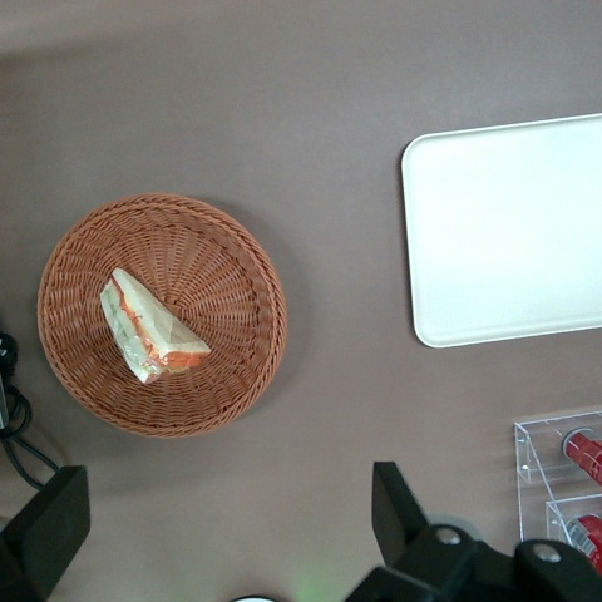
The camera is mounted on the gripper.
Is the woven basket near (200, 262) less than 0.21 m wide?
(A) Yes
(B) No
B

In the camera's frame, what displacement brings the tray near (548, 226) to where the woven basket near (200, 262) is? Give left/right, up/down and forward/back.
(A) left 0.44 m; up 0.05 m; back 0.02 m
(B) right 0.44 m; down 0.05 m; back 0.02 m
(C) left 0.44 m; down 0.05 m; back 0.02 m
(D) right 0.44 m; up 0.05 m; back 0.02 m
C

